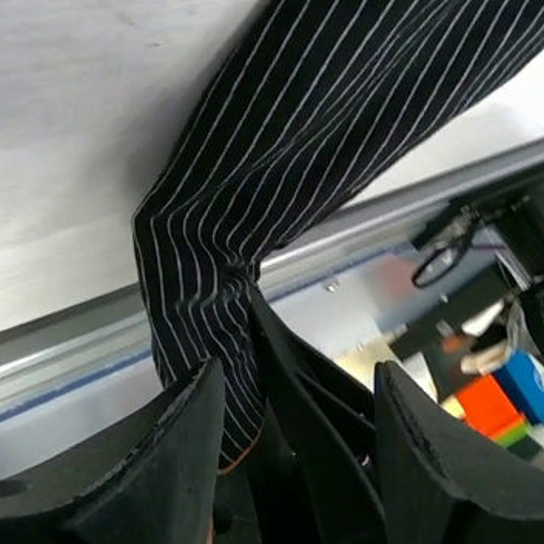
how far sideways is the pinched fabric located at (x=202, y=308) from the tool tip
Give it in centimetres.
left 3 centimetres
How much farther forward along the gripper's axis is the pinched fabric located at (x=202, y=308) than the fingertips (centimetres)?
4 centimetres
